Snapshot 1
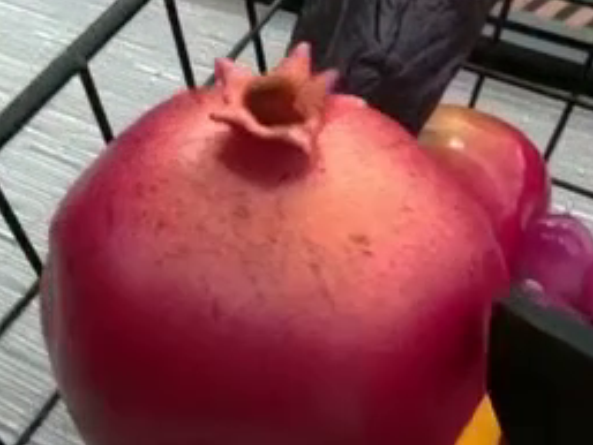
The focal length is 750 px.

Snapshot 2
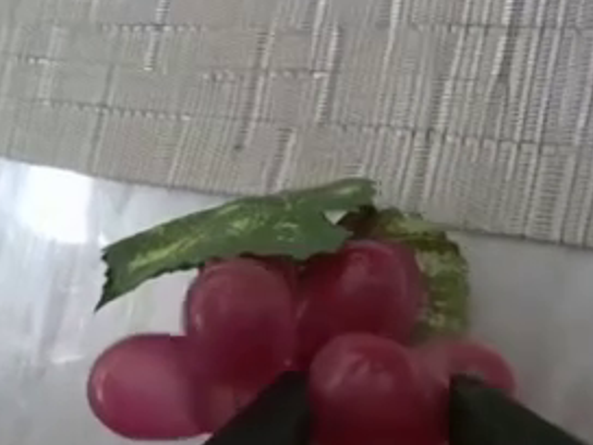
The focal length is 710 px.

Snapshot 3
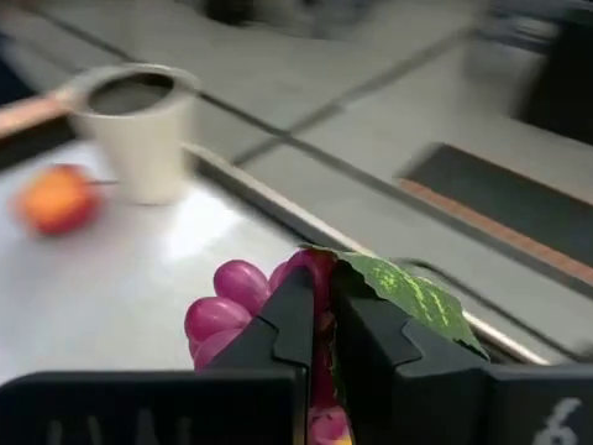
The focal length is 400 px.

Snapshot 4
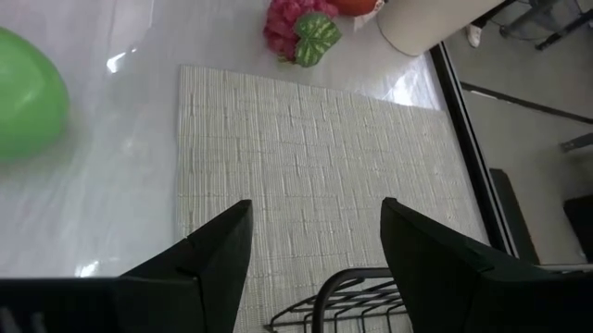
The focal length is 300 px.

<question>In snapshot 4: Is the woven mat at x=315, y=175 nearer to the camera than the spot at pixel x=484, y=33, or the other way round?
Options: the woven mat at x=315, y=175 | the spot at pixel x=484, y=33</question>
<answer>the woven mat at x=315, y=175</answer>
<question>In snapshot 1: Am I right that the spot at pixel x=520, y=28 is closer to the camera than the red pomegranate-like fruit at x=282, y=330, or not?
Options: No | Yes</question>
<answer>No</answer>
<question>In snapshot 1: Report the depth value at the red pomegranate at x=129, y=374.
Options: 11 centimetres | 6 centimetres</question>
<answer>11 centimetres</answer>
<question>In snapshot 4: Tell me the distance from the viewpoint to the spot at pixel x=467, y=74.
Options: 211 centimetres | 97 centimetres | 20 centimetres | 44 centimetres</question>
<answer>211 centimetres</answer>
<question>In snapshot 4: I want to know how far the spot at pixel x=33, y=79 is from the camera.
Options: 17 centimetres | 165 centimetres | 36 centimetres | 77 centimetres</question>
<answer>17 centimetres</answer>
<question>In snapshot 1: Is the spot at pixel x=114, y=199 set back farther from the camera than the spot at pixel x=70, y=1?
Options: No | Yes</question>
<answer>No</answer>
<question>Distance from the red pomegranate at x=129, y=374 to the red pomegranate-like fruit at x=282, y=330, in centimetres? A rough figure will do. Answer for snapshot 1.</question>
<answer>2 centimetres</answer>
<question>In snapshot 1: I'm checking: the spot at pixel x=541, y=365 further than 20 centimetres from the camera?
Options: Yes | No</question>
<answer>No</answer>
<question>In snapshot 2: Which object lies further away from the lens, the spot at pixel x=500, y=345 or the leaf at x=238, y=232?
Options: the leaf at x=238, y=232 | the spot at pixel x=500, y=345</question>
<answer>the spot at pixel x=500, y=345</answer>
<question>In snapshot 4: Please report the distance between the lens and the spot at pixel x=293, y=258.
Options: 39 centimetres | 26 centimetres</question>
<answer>26 centimetres</answer>
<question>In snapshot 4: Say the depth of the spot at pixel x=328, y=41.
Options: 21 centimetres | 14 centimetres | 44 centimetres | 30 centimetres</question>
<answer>30 centimetres</answer>
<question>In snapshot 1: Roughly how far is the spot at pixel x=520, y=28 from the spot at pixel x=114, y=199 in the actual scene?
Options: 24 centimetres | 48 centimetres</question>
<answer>24 centimetres</answer>
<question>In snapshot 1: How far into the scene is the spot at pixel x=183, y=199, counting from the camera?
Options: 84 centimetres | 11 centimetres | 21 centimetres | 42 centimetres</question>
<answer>11 centimetres</answer>
